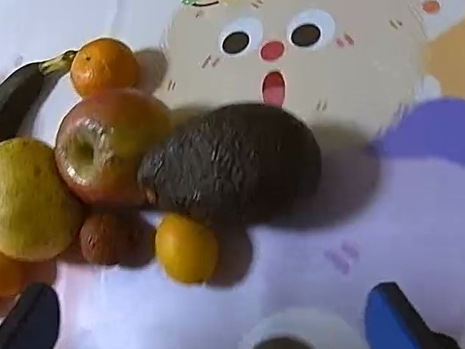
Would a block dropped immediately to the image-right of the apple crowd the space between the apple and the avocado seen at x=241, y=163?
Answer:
Yes.
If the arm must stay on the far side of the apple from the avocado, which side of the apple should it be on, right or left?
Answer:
Left.
